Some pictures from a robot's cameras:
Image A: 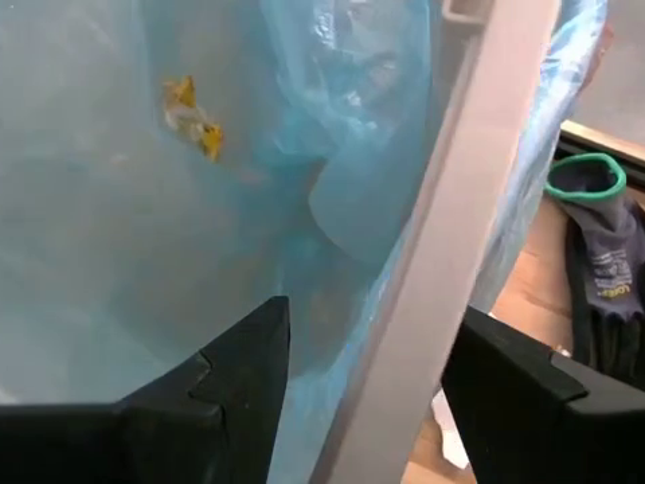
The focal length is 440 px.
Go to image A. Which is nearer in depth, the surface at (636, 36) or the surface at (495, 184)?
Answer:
The nearer one is the surface at (495, 184).
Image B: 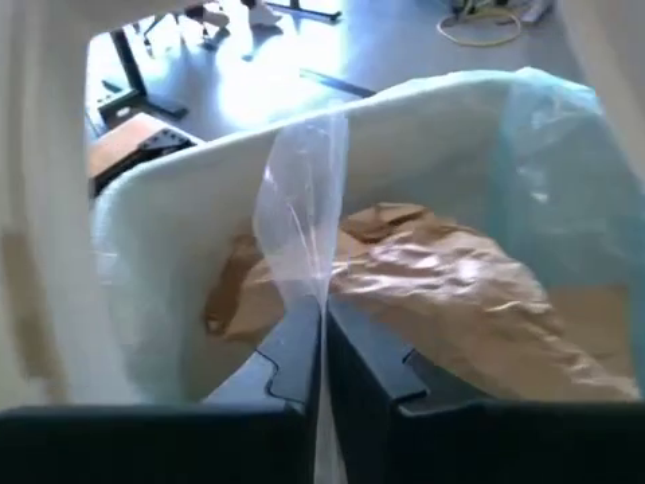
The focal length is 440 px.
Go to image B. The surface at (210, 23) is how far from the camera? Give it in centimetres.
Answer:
Approximately 275.9 centimetres.
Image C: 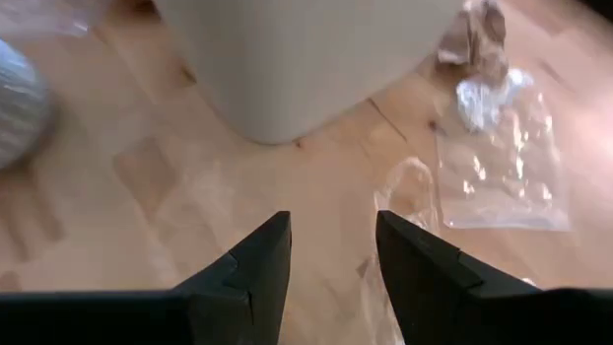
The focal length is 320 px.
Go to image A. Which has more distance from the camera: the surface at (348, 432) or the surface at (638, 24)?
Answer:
It would be the surface at (638, 24).
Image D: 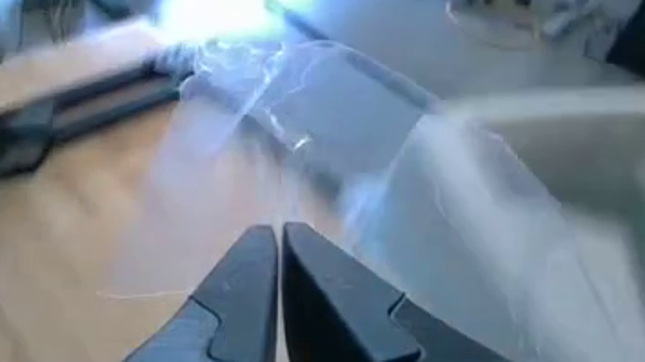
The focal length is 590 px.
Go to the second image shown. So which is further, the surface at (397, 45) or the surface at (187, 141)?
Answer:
I think the surface at (397, 45).
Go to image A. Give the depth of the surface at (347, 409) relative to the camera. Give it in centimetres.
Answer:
Its depth is about 7.1 centimetres.
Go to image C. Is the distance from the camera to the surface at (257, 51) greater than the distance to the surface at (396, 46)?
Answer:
no
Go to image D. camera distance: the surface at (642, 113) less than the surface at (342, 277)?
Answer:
no
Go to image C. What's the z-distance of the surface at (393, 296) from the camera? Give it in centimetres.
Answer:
Around 9.1 centimetres.
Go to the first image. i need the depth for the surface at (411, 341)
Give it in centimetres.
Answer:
Somewhere near 7.2 centimetres.
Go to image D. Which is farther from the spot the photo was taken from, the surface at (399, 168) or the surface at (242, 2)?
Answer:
It would be the surface at (242, 2).
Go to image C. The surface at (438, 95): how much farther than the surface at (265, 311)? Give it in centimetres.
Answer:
Around 18.0 centimetres deeper.
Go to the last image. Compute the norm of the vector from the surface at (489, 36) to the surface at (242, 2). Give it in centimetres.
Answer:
Just about 120.0 centimetres.
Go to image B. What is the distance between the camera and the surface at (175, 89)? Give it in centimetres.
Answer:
The depth is 242.2 centimetres.
